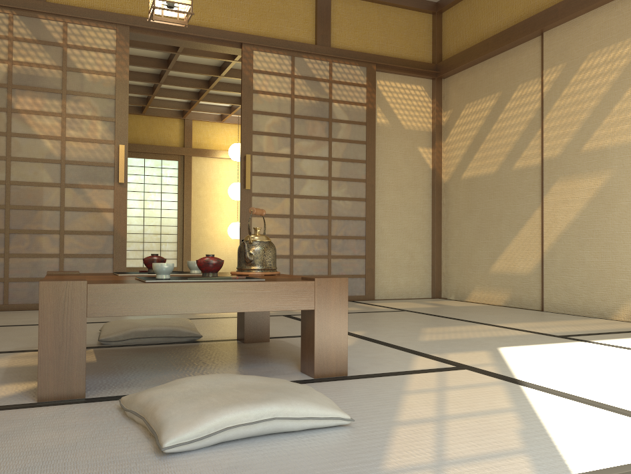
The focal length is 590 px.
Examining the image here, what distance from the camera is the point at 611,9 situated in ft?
13.6

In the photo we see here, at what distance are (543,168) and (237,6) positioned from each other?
2.97 m

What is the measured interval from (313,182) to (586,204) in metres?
2.29

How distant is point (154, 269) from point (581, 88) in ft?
12.0

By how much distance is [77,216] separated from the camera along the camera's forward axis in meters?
4.62

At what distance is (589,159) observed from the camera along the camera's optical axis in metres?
4.31

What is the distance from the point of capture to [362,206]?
5.59 m

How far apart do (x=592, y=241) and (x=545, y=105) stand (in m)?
1.18

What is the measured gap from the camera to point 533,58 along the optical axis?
16.0ft

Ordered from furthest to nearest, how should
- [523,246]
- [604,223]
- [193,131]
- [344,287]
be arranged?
[193,131] > [523,246] > [604,223] > [344,287]

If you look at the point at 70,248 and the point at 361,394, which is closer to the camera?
the point at 361,394

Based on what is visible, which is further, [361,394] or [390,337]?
[390,337]

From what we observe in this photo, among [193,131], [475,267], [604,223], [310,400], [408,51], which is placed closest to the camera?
[310,400]

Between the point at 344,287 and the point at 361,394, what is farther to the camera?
the point at 344,287

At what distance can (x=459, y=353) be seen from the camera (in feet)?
8.49

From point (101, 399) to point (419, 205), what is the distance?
4594 millimetres

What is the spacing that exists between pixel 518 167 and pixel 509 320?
165cm

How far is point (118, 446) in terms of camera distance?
133 centimetres

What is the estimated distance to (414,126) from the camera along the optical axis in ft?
19.6

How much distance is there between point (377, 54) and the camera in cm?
581

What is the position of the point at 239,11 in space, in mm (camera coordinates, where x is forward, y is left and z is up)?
(5269, 674, 1999)

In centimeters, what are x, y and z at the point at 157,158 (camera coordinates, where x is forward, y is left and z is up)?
(1075, 286, 142)

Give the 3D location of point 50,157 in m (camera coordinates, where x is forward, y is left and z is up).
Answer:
(4.55, 2.03, 0.61)
